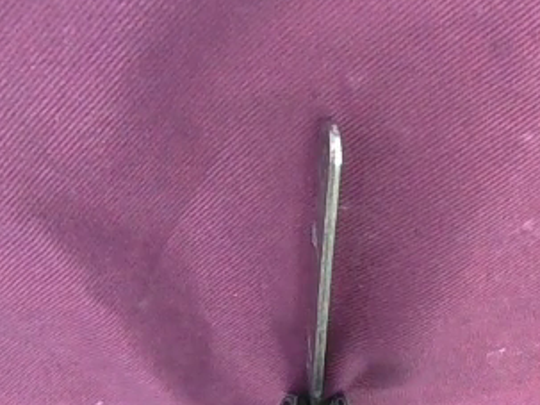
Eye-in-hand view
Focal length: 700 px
1. is the spot at pixel (136, 330) more distant from the lens than the spot at pixel (507, 8)
Reply YES or NO.
YES
2. distance camera the spot at pixel (332, 50)
10.1 cm
3. Order the spot at pixel (332, 177) and the spot at pixel (25, 350) by distance to the camera: which is closest?
the spot at pixel (332, 177)
4. What's the depth of the spot at pixel (113, 347) in this frame?
14.0 cm
5. How far from the camera would you say the spot at pixel (134, 307) is?
13.3 cm
